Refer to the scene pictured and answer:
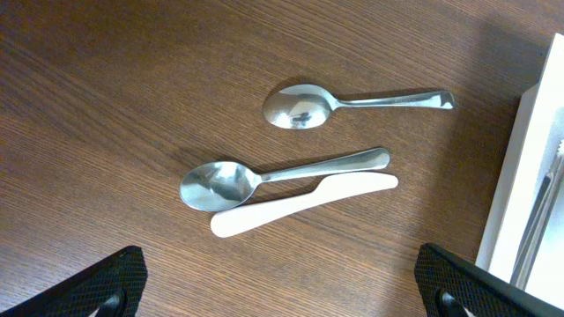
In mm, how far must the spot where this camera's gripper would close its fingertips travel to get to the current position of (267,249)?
167

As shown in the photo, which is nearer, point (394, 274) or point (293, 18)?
point (394, 274)

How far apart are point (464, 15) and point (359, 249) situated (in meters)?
0.27

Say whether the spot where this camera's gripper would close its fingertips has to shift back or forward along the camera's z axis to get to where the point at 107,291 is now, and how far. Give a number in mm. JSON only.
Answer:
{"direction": "back", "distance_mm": 20}

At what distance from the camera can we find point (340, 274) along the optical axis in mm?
258

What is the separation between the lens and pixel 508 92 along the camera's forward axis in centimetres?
29.6

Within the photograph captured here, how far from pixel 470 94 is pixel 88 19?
38.2 centimetres

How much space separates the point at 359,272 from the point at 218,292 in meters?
0.13

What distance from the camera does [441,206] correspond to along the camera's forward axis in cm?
27.4

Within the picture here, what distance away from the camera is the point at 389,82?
28.6 cm

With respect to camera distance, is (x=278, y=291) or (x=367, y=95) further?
(x=367, y=95)

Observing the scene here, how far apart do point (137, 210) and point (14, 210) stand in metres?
0.10

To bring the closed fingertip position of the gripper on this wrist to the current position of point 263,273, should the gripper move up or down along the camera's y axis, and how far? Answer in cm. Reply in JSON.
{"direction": "down", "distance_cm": 6.7}

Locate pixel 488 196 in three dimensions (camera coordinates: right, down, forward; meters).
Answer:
(0.203, 0.037, 0.280)

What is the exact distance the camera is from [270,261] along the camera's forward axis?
25.4 cm

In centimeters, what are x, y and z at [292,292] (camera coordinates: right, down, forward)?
(0.8, 11.8, 25.3)

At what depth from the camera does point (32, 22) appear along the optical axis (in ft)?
0.86

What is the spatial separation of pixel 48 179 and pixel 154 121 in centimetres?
10.2

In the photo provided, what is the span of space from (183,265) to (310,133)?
0.538 ft

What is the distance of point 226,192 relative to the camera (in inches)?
9.48

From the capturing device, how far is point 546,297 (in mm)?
264

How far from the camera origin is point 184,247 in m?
0.25

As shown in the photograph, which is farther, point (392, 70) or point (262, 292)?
point (392, 70)

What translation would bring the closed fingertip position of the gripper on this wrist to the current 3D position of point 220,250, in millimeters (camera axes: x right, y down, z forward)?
(-54, 46, 156)

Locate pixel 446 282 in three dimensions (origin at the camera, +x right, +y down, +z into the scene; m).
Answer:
(0.046, 0.034, 0.079)
